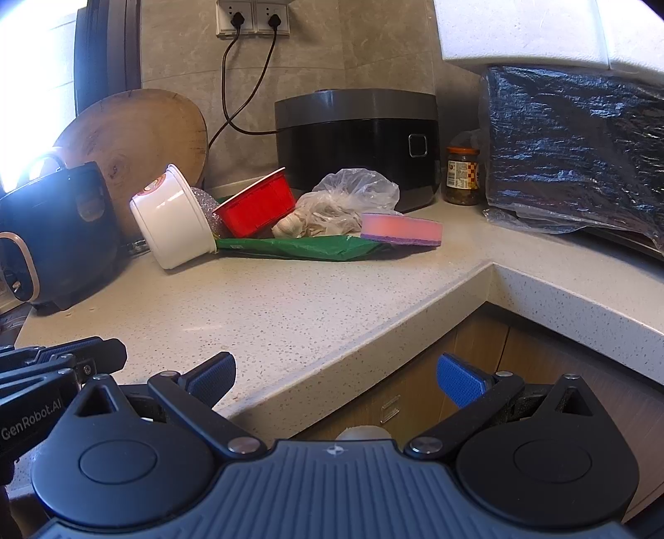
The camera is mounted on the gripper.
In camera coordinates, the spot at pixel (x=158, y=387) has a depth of 77 millimetres.
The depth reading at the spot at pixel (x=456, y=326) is 334 millimetres.
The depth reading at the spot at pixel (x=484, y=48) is 318 millimetres.
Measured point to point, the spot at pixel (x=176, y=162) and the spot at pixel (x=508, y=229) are 599 millimetres apart.
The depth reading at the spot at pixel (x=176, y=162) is 500 millimetres.
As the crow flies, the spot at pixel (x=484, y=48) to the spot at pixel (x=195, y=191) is 495 millimetres.
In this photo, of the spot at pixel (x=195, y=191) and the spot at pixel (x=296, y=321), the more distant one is the spot at pixel (x=195, y=191).
